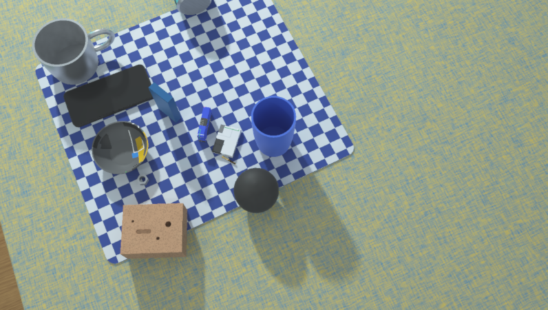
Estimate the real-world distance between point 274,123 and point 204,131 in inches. Roughly 4.7 inches
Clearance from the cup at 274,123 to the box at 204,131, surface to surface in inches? Roughly 3.3 inches
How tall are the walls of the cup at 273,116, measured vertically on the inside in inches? Roughly 4.1 inches
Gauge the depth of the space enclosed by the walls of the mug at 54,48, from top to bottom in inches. Roughly 2.9 inches
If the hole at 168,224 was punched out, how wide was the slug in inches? Roughly 0.4 inches
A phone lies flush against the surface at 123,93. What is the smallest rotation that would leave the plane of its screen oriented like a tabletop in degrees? Roughly 0 degrees
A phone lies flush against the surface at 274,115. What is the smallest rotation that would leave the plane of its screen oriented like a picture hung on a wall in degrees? Roughly 4 degrees
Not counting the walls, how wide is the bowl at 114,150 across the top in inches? Roughly 3.5 inches
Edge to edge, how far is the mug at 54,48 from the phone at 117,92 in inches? Roughly 0.3 inches
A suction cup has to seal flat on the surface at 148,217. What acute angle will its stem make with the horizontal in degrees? Roughly 90 degrees
